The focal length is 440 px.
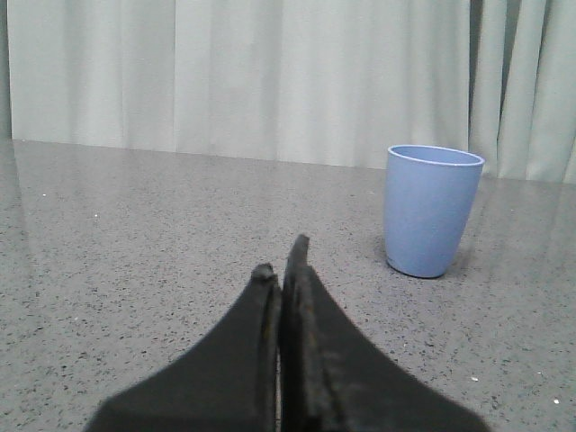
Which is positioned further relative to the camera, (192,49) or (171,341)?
(192,49)

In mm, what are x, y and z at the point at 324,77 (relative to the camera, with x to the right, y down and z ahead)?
(61, -201, 753)

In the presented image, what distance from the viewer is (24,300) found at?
309 mm

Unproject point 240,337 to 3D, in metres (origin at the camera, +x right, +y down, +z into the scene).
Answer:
(-0.008, 0.025, 0.077)

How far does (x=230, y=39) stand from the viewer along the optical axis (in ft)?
2.414

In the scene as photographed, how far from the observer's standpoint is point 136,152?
782 mm

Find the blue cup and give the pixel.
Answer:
[430,210]

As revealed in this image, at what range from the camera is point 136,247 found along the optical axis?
408mm

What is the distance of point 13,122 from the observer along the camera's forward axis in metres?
0.797

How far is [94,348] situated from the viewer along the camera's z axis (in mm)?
265

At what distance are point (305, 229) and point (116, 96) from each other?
480mm

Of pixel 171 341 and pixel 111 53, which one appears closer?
pixel 171 341

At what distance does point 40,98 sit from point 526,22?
2.726 ft

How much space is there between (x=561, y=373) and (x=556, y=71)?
63.2 centimetres

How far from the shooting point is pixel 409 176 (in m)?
0.356

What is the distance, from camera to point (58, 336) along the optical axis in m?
0.273

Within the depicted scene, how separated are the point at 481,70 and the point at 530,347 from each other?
0.562 metres

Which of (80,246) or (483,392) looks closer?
(483,392)
